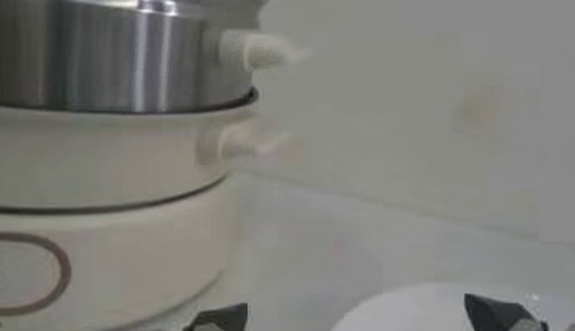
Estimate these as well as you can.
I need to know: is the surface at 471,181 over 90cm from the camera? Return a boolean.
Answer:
False
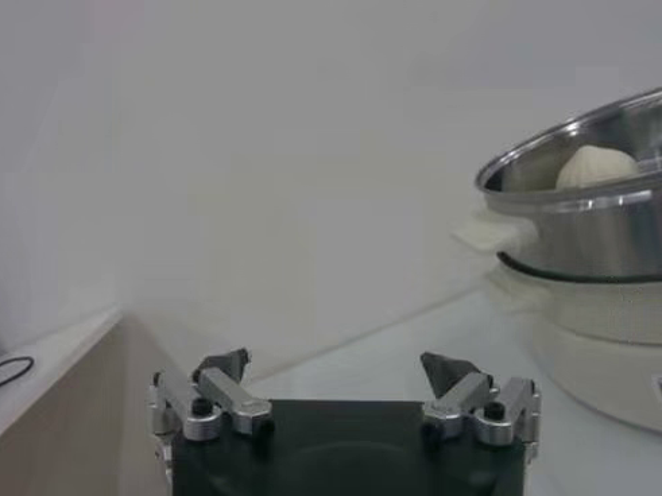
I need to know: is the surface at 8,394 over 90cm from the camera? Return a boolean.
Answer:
False
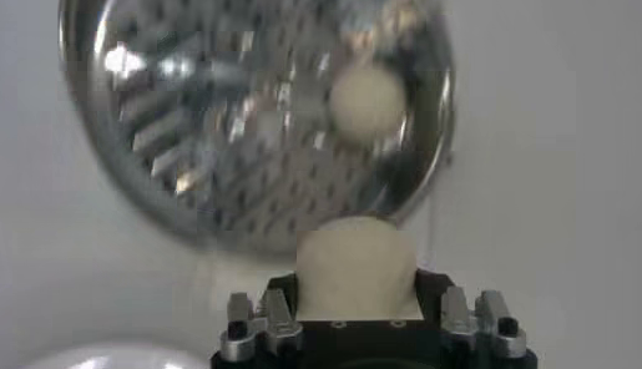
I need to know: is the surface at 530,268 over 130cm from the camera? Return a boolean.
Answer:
False
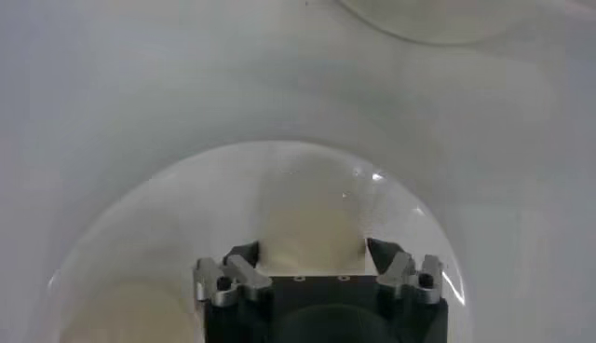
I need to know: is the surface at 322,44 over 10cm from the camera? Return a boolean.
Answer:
True
